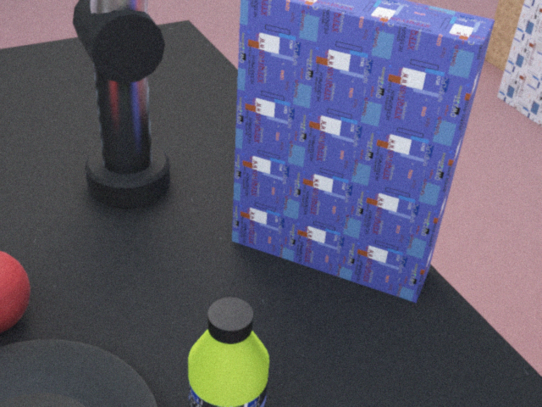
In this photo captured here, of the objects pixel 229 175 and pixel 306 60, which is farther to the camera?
pixel 229 175

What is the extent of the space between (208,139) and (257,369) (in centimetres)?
47.6

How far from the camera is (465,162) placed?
8.377ft

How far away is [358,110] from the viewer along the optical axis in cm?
61.5

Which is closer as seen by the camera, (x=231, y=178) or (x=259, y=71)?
(x=259, y=71)

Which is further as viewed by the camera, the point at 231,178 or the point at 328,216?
the point at 231,178

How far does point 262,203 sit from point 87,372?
0.232 metres

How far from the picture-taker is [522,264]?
213.8 centimetres

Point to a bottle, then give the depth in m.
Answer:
(229, 359), 0.478 m

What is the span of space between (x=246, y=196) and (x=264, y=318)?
123 millimetres

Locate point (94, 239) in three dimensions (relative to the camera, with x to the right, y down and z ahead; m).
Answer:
(-0.185, 0.038, 0.755)

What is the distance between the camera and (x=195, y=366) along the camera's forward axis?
0.491 m

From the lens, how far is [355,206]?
2.208ft

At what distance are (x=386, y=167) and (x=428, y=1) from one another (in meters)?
3.323

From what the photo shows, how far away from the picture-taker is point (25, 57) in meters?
1.063

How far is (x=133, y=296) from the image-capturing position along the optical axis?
0.693 meters

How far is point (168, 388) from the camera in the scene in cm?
61.1

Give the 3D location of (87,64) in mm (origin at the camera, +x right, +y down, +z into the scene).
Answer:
(-268, -203, 1056)
